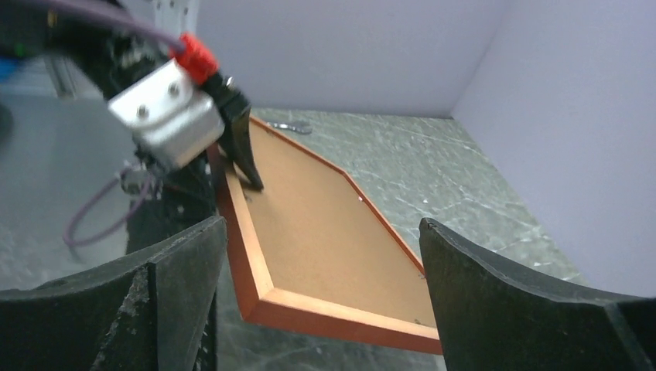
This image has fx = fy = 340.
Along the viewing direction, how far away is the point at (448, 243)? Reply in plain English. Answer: The point at (448, 243) lies at roughly 11.3 centimetres from the camera.
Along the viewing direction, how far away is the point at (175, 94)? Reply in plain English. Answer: The point at (175, 94) lies at roughly 18.1 centimetres from the camera.
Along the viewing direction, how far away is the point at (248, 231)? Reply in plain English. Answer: The point at (248, 231) lies at roughly 24.6 centimetres from the camera.
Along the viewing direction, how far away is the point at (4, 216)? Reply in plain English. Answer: The point at (4, 216) lies at roughly 49.4 centimetres from the camera.
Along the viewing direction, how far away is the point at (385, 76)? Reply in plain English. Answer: The point at (385, 76) lies at roughly 90.8 centimetres from the camera.
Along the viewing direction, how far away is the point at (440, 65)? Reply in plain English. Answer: The point at (440, 65) lies at roughly 92.6 centimetres from the camera.
